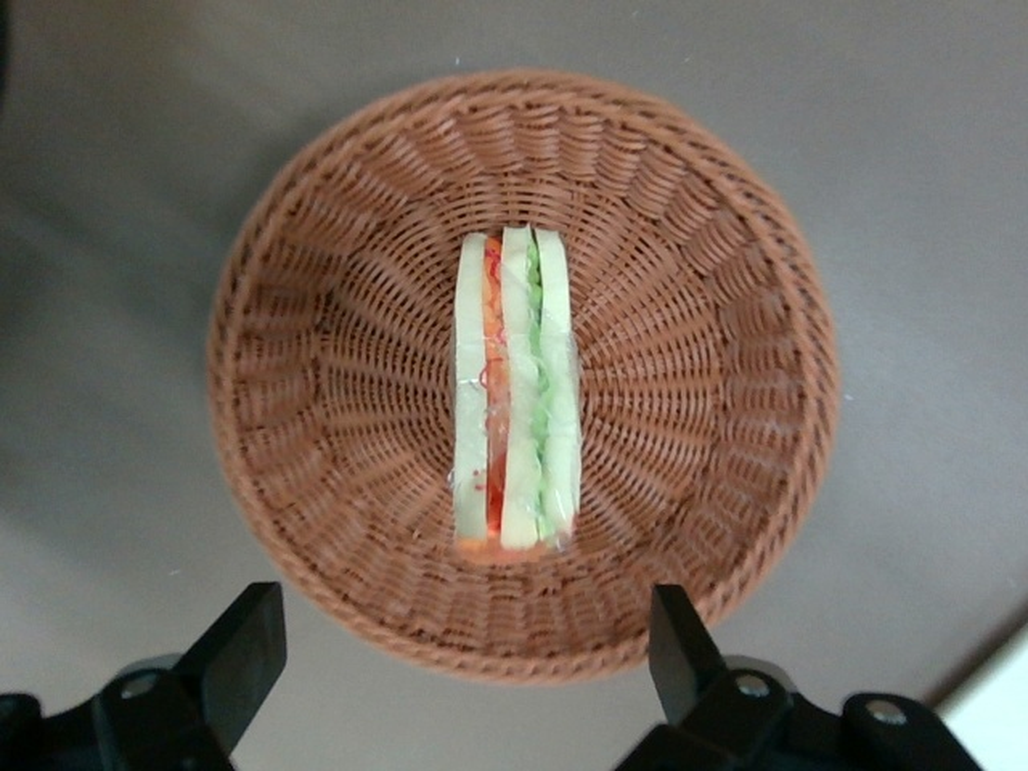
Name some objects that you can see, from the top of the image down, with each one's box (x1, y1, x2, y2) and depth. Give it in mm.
1. brown wicker basket: [209, 71, 837, 683]; 317 mm
2. wrapped sandwich: [451, 226, 581, 562]; 234 mm

